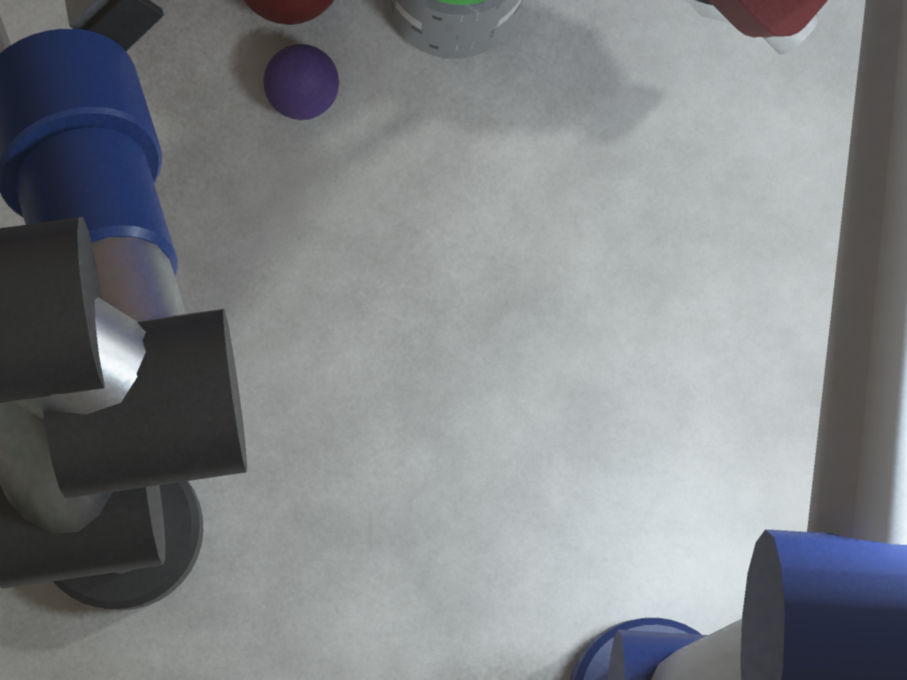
If I'm looking through this camera, how far away is the surface at (870, 656)?
A. 84.4cm B. 124.7cm C. 38.7cm D. 57.1cm
D
Need depth of the ball at pixel (301, 81) from the camera.
A. 181.7cm B. 109.3cm
B
The surface at (115, 481) — depth?
A. 32.7cm B. 50.7cm C. 78.6cm D. 121.9cm
C
What's the z-distance of the surface at (448, 50) from the camera?
A. 72.8cm B. 47.3cm C. 172.7cm D. 112.1cm
D
How far back from the lens is the surface at (438, 34)?
A. 223.9cm B. 109.6cm C. 156.6cm
B
please estimate depth for the surface at (554, 627)
A. 52.7cm B. 109.4cm C. 25.4cm
B
